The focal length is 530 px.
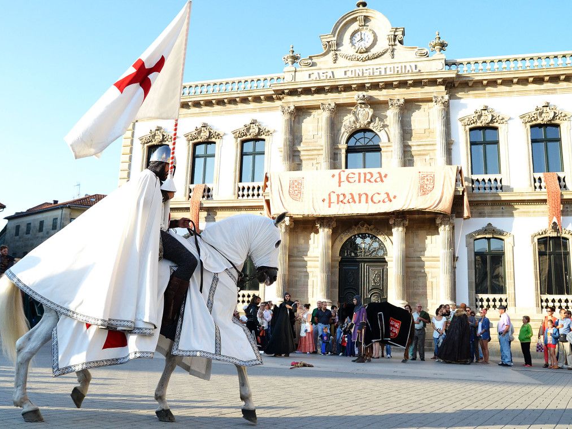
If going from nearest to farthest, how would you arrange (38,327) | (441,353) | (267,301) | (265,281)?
(38,327), (265,281), (441,353), (267,301)

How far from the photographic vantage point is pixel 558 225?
795 inches

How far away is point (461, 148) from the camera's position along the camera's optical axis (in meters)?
21.8

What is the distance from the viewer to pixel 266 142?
78.2 ft

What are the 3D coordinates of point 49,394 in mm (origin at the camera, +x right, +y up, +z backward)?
(-2788, -2119, -6193)

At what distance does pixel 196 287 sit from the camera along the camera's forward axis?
5.16m

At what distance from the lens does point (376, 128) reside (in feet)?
74.2

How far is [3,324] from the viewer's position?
4.95 m

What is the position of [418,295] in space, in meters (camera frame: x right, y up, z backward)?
(5.15, -3.15, -20.83)

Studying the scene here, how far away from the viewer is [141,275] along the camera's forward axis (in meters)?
4.88

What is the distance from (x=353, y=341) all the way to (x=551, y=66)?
45.5 feet

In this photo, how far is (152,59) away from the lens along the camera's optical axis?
6429 mm

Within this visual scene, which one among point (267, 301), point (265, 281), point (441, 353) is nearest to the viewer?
point (265, 281)

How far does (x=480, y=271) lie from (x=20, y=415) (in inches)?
743

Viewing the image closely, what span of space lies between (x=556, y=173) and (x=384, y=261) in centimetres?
736

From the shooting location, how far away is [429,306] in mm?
20555

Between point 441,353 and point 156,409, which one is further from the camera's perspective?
point 441,353

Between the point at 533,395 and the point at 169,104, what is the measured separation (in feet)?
23.4

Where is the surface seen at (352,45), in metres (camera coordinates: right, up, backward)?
(2.93, 7.46, -23.56)

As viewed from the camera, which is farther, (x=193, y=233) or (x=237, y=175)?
(x=237, y=175)

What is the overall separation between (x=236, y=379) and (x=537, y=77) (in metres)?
18.4

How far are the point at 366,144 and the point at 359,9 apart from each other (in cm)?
610

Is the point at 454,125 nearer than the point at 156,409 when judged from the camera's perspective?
No
